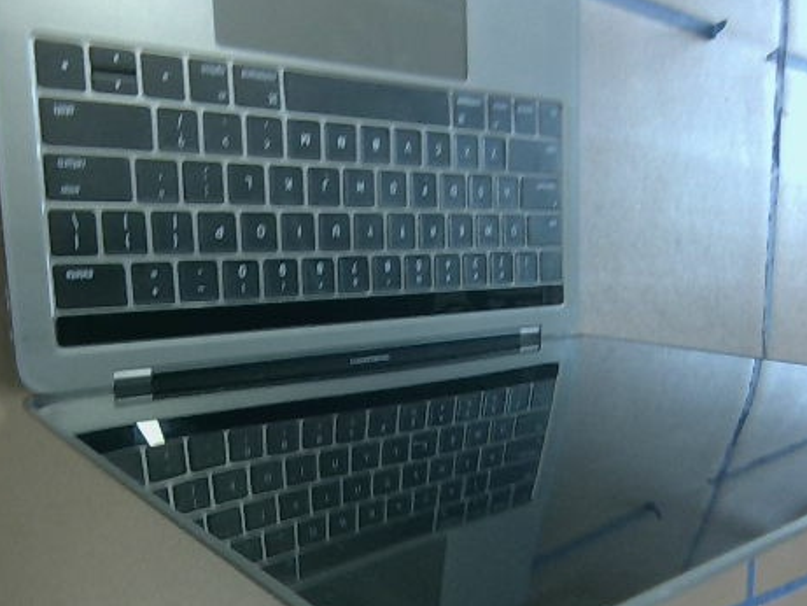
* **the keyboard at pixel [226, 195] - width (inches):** 4.1
